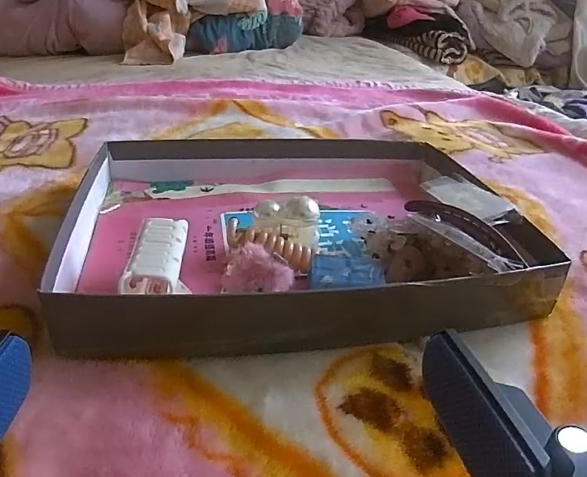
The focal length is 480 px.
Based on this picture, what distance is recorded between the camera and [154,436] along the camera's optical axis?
0.187 metres

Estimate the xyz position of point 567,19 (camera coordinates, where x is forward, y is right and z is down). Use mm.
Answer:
(1592, 1153, -846)

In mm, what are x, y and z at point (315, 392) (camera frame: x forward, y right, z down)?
(217, 11, 72)

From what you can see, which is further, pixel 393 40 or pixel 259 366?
pixel 393 40

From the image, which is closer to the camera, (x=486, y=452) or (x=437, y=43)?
(x=486, y=452)

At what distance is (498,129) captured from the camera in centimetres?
66.0

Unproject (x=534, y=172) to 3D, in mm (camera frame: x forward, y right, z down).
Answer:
(507, 282, -70)

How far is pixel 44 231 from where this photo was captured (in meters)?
0.319

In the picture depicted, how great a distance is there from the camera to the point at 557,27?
1576mm

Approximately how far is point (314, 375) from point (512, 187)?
337 mm

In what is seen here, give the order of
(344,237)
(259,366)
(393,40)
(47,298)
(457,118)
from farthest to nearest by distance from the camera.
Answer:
(393,40)
(457,118)
(344,237)
(259,366)
(47,298)

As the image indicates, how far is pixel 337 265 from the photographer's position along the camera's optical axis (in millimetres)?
271

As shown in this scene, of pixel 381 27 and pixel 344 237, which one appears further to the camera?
pixel 381 27

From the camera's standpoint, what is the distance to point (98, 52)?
1.157 m

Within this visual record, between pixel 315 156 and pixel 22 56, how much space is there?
117.1 cm

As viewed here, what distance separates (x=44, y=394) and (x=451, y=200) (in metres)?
0.295

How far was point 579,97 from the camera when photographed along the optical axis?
139.0 centimetres

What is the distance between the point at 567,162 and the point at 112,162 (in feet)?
1.764

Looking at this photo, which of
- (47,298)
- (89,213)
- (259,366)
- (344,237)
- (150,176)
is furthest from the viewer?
(150,176)

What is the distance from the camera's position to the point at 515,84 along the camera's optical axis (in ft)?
5.393

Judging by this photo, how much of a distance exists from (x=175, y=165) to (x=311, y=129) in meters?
0.227

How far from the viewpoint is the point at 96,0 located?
3.566 feet

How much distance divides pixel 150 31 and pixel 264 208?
94.5cm
